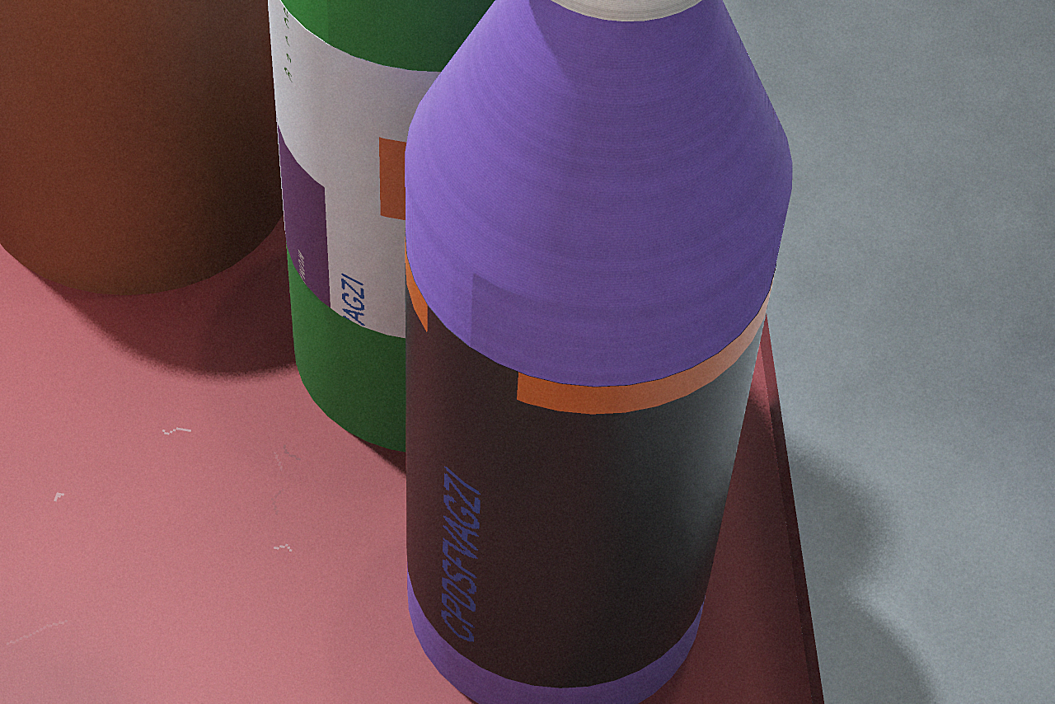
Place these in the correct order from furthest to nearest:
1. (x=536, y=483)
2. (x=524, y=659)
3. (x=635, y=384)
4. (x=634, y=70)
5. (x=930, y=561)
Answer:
(x=930, y=561) > (x=524, y=659) > (x=536, y=483) > (x=635, y=384) > (x=634, y=70)

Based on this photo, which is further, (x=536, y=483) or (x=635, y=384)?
(x=536, y=483)

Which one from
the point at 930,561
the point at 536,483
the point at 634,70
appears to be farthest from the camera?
the point at 930,561

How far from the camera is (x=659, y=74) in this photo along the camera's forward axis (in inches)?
11.77

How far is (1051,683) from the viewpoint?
0.418m

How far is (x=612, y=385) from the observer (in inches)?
13.03

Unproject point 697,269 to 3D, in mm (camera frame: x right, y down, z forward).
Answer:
(25, -12, 316)

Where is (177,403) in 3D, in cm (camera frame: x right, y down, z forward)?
(-7.4, 1.1, 46.2)

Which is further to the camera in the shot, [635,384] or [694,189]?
[635,384]

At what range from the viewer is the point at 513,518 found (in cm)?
36.5

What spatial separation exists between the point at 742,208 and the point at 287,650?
15.7 cm

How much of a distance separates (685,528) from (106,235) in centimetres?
15.5

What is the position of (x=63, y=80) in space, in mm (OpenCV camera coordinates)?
(-90, -53, 424)

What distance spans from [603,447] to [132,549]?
0.135 meters

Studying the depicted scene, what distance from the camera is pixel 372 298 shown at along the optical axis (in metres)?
0.417

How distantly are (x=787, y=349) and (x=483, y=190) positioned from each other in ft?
0.537

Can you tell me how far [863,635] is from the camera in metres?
0.423

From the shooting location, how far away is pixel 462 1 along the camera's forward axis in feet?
1.155

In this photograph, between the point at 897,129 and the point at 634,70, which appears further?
the point at 897,129

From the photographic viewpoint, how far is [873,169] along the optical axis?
0.495m

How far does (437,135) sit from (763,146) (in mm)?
48

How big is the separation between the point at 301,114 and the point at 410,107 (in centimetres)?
2.7

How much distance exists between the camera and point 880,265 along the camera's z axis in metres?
0.479
